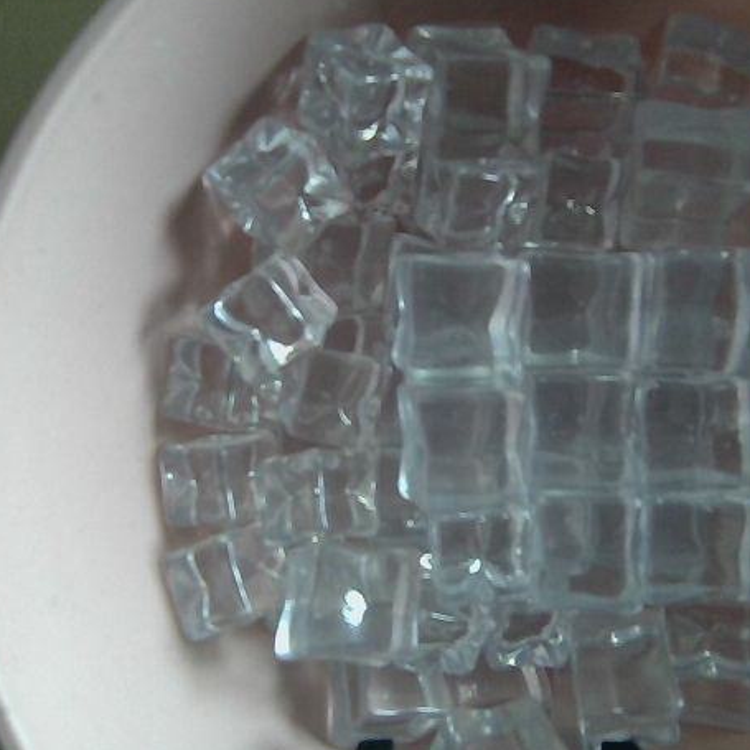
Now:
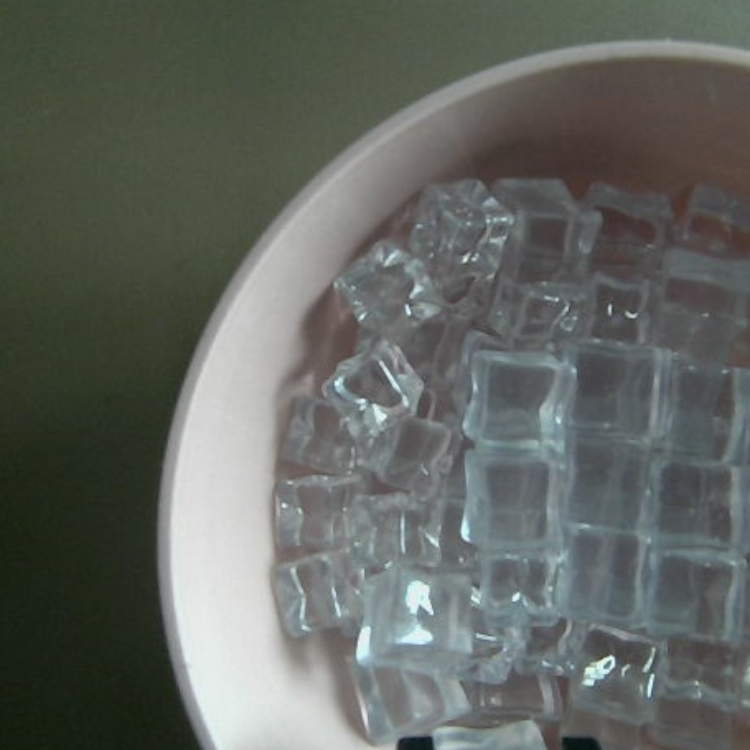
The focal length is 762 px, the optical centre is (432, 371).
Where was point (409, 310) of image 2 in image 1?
[307, 210]
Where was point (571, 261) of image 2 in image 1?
[518, 133]
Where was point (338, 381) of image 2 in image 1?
[218, 308]
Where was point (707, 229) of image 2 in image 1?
[690, 71]
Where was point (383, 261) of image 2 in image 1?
[265, 144]
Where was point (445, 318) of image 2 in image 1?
[358, 220]
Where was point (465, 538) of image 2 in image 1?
[405, 496]
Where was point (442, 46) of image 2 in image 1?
out of view
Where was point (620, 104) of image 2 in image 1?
out of view
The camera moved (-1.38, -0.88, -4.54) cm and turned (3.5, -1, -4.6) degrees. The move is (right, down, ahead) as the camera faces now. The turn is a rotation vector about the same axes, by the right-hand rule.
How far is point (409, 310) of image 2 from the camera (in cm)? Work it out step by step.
In image 1: (307, 210)
Lens distortion: small
With the camera's turn undone = (307, 210) rotated by (-3.5, 1, 4.6) degrees = (333, 250)
Parallax in x = 333 - 409 = -76 px
Pixels from centre = 333 - 432 = -99 px
Depth = (focal length · move right - pixels from centre · move ahead) / parallax = (762 · (-1.38) - (-99) · (-4.54)) / (-76) = (-1051.56 - 449.46) / (-76) = -1501.02 / (-76) = 19.8 cm
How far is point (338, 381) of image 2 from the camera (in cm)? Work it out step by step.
In image 1: (218, 308)
Lens distortion: small
With the camera's turn undone = (218, 308) rotated by (-3.5, 1, 4.6) degrees = (237, 339)
Parallax in x = 237 - 338 = -101 px
Pixels from centre = 237 - 432 = -195 px
Depth = (focal length · move right - pixels from centre · move ahead) / parallax = (762 · (-1.38) - (-195) · (-4.54)) / (-101) = (-1051.56 - 885.3) / (-101) = -1936.86 / (-101) = 19.2 cm
